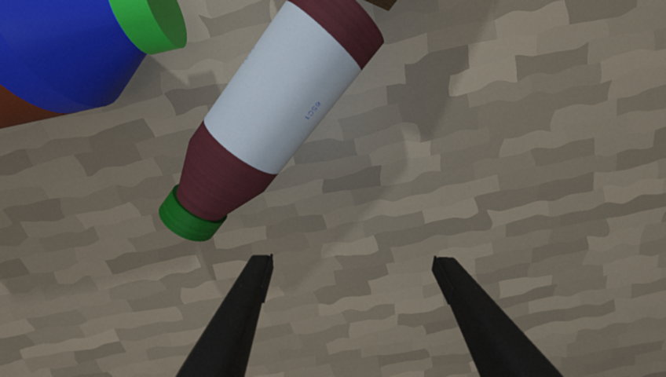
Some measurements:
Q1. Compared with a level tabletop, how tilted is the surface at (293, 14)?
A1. around 38°

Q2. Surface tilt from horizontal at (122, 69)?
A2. around 82°

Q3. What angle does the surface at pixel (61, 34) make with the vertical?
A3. around 52°

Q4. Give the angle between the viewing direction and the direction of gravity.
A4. around 18°

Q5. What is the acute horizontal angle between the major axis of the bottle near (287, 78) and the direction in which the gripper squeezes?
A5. around 51°

